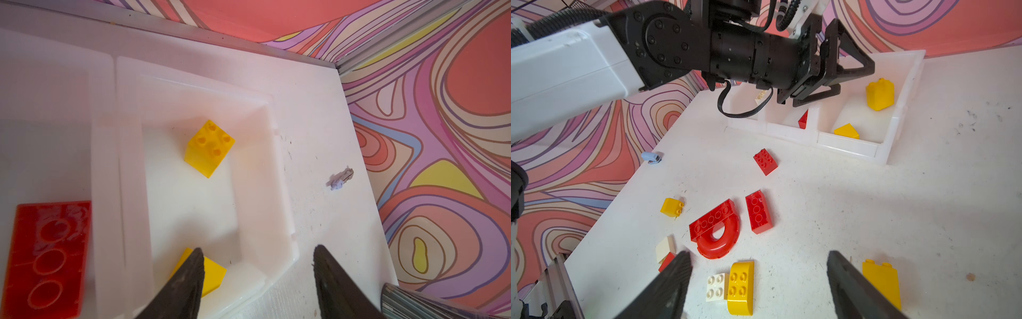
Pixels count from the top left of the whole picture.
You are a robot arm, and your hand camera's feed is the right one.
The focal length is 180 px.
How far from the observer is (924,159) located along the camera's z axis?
0.268 m

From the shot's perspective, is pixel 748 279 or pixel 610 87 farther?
pixel 748 279

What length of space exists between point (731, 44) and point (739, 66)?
0.024 meters

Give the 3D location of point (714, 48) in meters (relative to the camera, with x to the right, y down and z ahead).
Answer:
(-0.049, -0.116, 0.201)

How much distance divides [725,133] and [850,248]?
41.0 cm

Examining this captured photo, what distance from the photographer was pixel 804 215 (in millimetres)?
298

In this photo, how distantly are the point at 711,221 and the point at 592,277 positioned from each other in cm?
34.8

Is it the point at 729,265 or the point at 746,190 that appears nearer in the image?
the point at 729,265

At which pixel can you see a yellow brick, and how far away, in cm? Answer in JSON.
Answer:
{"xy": [741, 287], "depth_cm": 25.7}

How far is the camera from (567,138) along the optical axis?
53.4 centimetres

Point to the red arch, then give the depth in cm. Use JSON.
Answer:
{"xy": [717, 234], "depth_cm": 34.9}

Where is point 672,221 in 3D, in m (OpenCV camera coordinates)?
(-0.200, 0.138, 0.420)

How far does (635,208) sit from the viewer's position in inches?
20.19

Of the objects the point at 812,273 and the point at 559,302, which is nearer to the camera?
the point at 812,273

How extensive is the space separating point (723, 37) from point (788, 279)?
0.305 metres

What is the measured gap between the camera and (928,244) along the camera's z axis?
0.216 metres

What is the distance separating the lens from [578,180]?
56.3cm

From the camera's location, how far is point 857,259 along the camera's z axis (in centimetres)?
23.6

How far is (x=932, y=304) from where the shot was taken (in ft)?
0.621
